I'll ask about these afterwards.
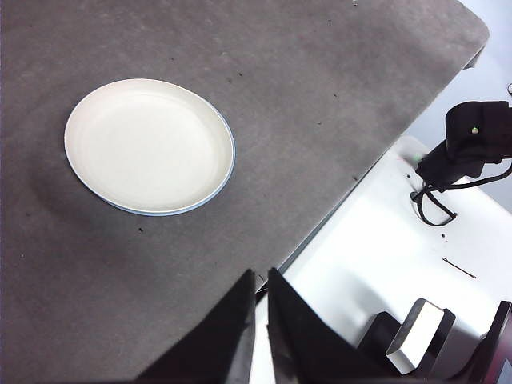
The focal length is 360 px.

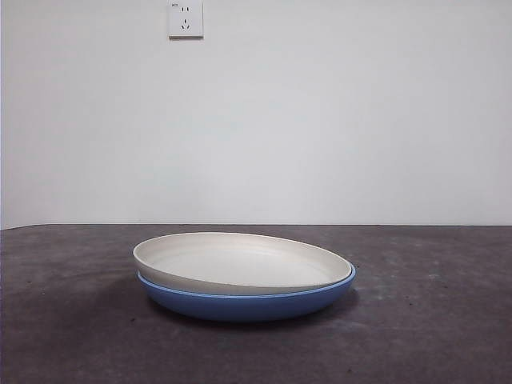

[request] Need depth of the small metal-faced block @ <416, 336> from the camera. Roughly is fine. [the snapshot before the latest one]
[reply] 378 mm
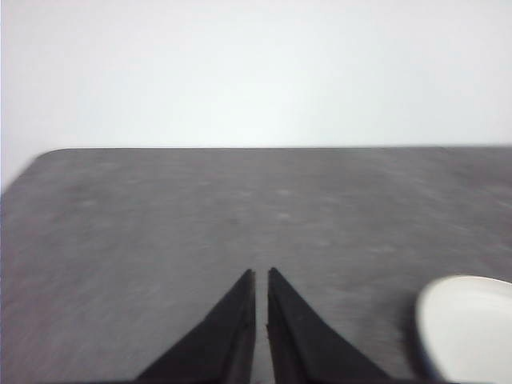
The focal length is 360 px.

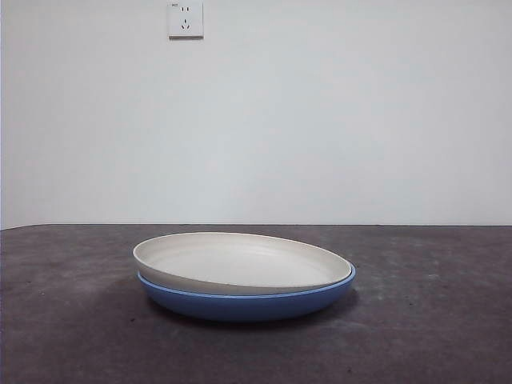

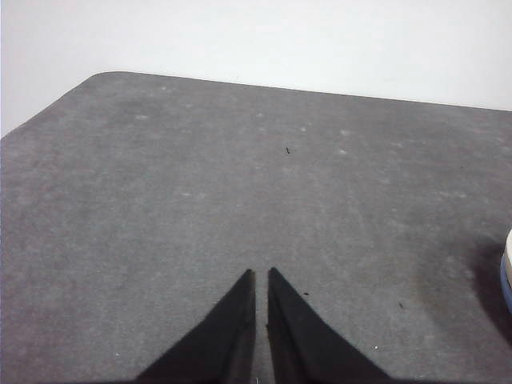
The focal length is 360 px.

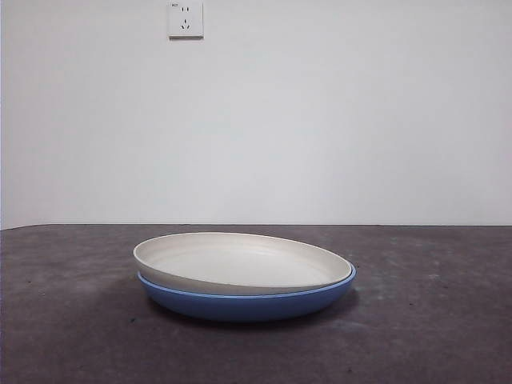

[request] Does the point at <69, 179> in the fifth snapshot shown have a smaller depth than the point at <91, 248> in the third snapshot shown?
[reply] yes
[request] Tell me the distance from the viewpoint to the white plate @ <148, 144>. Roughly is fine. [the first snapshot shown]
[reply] 489 mm
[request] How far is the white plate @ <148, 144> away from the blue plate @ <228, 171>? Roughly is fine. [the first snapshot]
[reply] 113 mm
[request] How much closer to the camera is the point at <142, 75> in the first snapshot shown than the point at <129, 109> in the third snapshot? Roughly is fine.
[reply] 148 mm
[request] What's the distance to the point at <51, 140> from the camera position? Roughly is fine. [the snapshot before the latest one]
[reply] 437 mm
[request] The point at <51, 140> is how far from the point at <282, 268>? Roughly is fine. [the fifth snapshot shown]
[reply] 328 mm
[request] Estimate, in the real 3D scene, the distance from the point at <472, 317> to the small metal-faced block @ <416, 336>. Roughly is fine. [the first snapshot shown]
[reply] 179 mm
